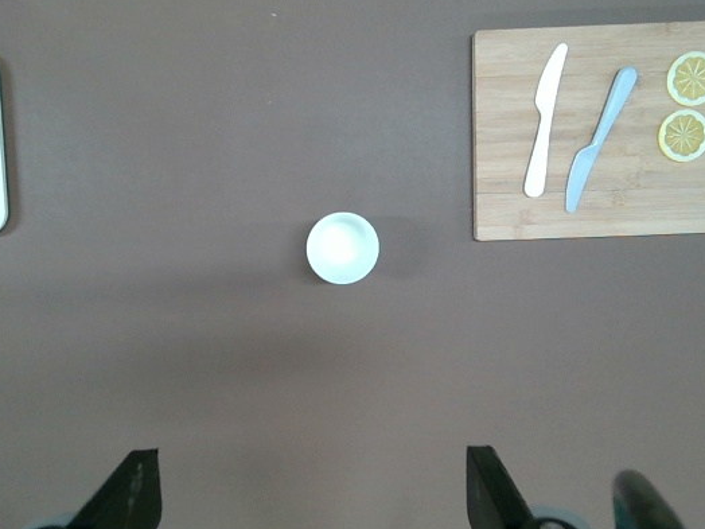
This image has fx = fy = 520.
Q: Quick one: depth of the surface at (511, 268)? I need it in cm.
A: The depth is 63.2 cm.
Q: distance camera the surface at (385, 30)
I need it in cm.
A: About 59.6 cm.
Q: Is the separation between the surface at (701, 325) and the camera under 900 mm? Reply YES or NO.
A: YES
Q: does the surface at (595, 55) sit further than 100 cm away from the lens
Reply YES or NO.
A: NO
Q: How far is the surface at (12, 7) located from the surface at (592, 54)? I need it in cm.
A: Close to 66.9 cm.
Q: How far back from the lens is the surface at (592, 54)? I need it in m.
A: The surface at (592, 54) sits about 0.588 m away.
